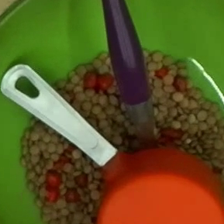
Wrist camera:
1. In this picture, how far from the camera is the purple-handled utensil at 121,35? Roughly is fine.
The photo places the purple-handled utensil at 121,35 at a depth of 25 cm.
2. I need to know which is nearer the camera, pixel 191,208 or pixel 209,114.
Of the two, pixel 191,208 and pixel 209,114, the one nearest the camera is pixel 191,208.
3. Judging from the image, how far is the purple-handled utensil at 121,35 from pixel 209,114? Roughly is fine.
The estimated distance from pixel 209,114 to the purple-handled utensil at 121,35 is 9 cm.
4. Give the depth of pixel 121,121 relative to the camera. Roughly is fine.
Pixel 121,121 lies at roughly 31 cm from the camera.
